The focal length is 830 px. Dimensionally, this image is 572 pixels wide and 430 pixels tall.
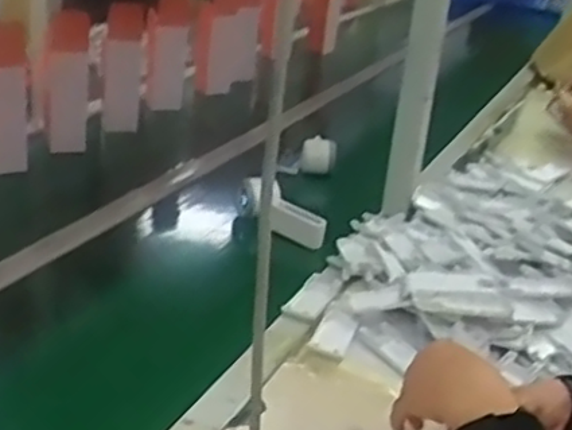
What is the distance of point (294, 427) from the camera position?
2.625 feet

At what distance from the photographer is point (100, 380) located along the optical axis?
1252mm

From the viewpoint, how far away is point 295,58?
2.523 meters

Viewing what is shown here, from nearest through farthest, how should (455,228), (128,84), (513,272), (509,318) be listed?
(509,318)
(513,272)
(455,228)
(128,84)

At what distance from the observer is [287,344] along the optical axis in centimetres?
90.3

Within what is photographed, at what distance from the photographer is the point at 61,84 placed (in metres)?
1.391

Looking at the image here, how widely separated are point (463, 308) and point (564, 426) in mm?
208

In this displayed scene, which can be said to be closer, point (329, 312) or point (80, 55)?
point (329, 312)

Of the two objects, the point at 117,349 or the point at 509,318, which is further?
the point at 117,349

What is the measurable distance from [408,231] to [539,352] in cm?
31.5

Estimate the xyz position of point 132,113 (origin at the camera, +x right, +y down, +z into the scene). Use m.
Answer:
(-0.305, -0.201, 1.641)

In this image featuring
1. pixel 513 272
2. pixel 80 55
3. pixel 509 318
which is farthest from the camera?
pixel 80 55

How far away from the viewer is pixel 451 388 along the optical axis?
652 millimetres

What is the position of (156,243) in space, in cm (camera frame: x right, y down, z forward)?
(-26.4, 5.8, 169.1)

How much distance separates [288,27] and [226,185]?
0.857 metres

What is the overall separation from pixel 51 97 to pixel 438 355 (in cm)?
92.9

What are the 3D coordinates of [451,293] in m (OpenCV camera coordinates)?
(0.184, 0.087, 0.948)

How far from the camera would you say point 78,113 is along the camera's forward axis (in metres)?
1.417

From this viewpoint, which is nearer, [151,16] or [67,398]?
[67,398]

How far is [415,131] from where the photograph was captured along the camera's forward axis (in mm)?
1312

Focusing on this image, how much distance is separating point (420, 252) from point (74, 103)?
0.674 metres

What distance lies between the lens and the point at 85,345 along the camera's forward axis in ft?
4.084

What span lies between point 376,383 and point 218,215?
83.4 cm
